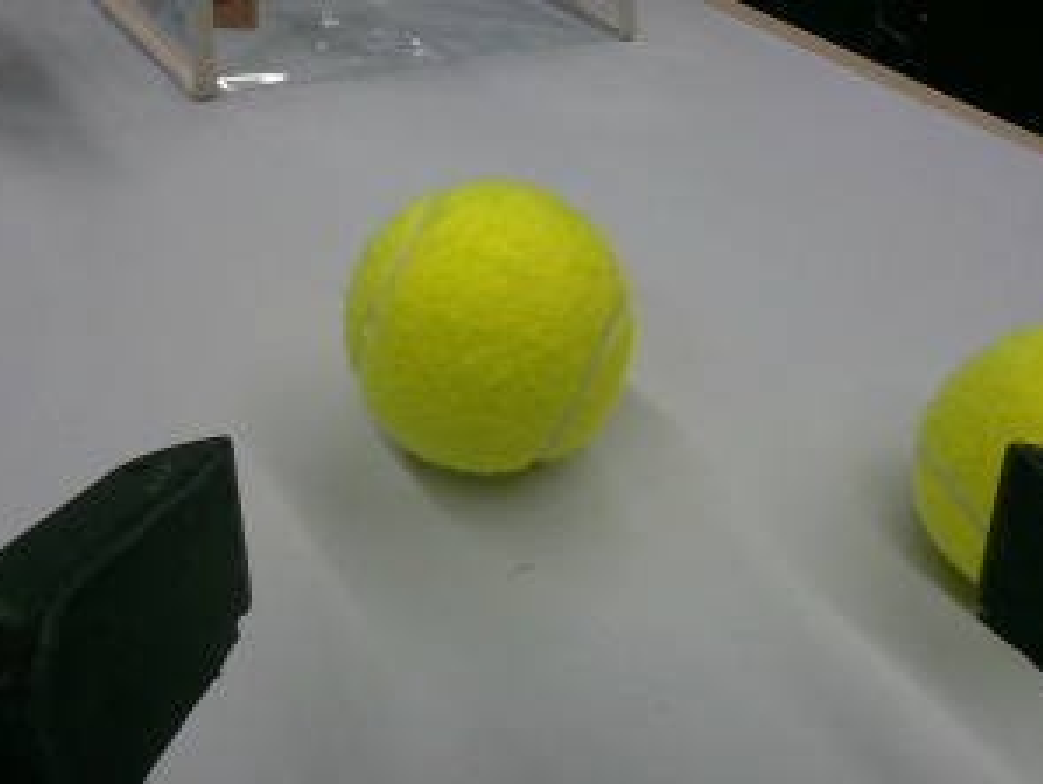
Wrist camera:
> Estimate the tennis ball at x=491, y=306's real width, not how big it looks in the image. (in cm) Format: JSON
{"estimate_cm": 5.9}
